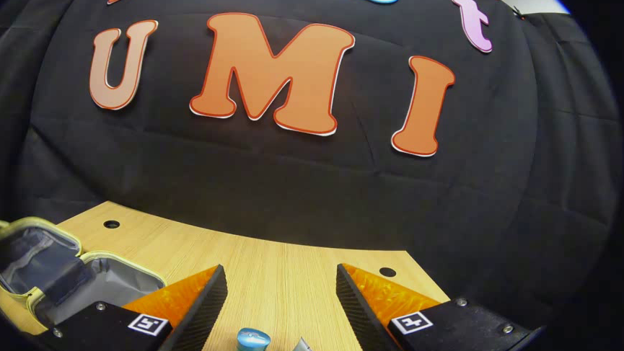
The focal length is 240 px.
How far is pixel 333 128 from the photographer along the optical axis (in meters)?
0.53

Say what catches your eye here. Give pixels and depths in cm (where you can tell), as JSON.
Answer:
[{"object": "small blue jar", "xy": [252, 345]}, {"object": "open suitcase", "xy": [30, 254]}, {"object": "wooden table", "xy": [275, 275], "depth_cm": 50.8}]

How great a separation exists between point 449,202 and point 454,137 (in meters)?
0.23

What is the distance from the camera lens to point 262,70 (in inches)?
18.28

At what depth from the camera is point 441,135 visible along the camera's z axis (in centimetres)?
56.7

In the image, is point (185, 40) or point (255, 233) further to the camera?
point (255, 233)

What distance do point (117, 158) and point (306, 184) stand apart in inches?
22.06

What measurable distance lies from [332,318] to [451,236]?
54.1cm

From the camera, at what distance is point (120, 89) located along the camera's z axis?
429 mm

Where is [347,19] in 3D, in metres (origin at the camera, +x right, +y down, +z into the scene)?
(0.106, -0.436, 0.451)

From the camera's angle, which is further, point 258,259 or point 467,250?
point 467,250

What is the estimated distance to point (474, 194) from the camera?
0.64 meters

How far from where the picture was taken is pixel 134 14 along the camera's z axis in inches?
14.16

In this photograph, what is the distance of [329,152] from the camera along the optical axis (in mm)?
548

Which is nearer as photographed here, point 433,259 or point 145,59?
point 145,59

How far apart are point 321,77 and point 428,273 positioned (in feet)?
2.79

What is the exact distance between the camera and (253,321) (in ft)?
1.15

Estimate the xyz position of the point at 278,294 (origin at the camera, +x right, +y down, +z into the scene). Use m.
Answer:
(-0.064, 0.297, 0.445)
